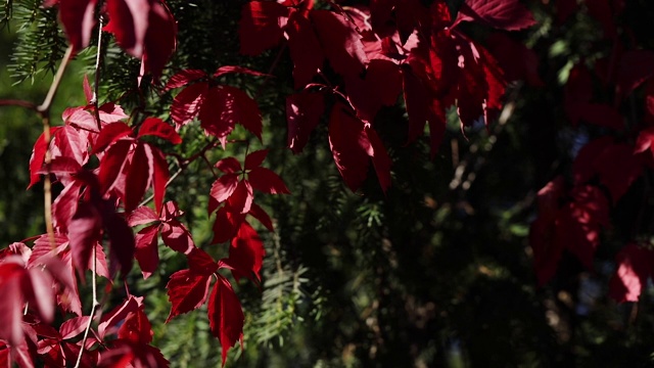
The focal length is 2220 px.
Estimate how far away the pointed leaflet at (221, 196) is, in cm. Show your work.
Opposite edges: (208, 204), (237, 178)
Real span ≈ 3.5 cm
Apparent span = √((237 - 208)² + (204 - 178)²) = 39 px
Distance from the camera = focal length × real span / apparent span = 2220 × 3.5 / 39 = 199.2 cm
